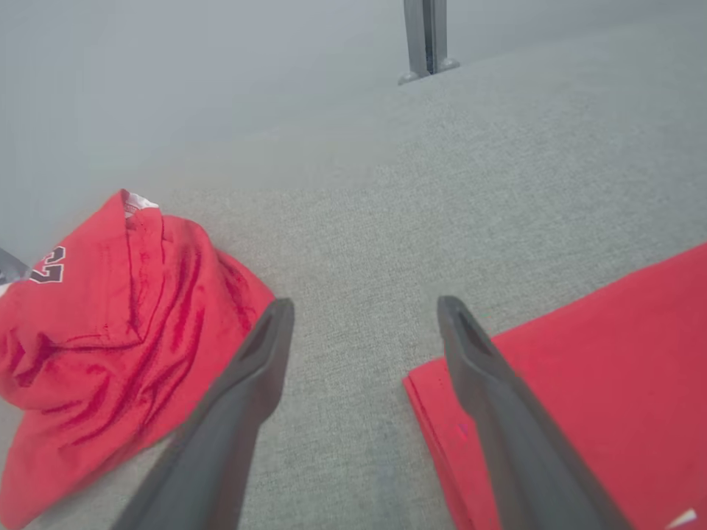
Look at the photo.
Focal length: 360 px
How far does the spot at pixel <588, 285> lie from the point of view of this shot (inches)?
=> It's roughly 7.8 inches from the lens.
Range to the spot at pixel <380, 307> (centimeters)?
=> Close to 22.0 centimeters.
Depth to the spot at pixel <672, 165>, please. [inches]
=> Roughly 9.1 inches.
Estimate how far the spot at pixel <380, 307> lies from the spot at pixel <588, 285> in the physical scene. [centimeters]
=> Around 11.8 centimeters.
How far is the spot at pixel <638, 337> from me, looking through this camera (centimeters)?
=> The spot at pixel <638, 337> sits about 17.2 centimeters away.
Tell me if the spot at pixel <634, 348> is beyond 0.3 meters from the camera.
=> Nope.
